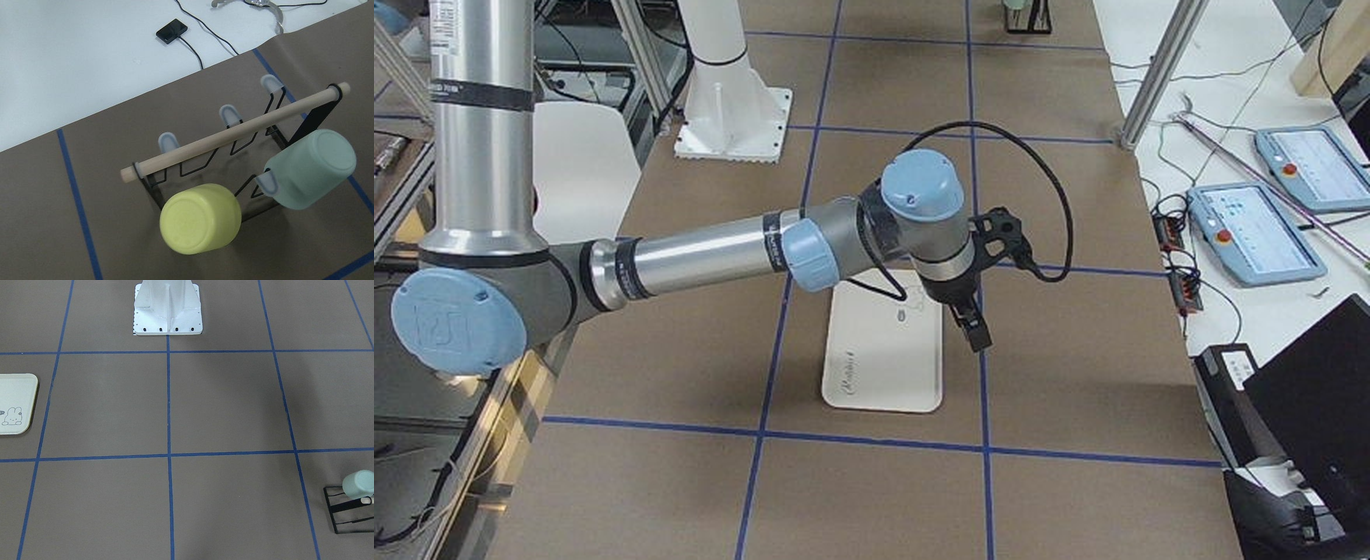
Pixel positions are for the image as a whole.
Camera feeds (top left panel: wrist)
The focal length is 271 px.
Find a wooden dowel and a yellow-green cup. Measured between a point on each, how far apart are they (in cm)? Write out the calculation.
Wooden dowel: pixel (234, 131), depth ≈ 27.3 cm
Yellow-green cup: pixel (200, 218), depth ≈ 25.4 cm
Offset in the image plane ≈ 9.0 cm
Depth offset = 27.3 - 25.4 = 1.9 cm
Total distance = sqrt(offset in the image plane^2 + depth offset^2) = sqrt(9.0^2 + 1.9^2) = 9.2 cm
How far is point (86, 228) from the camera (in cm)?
41.5
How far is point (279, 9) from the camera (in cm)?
72.5
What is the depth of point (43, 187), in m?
0.446
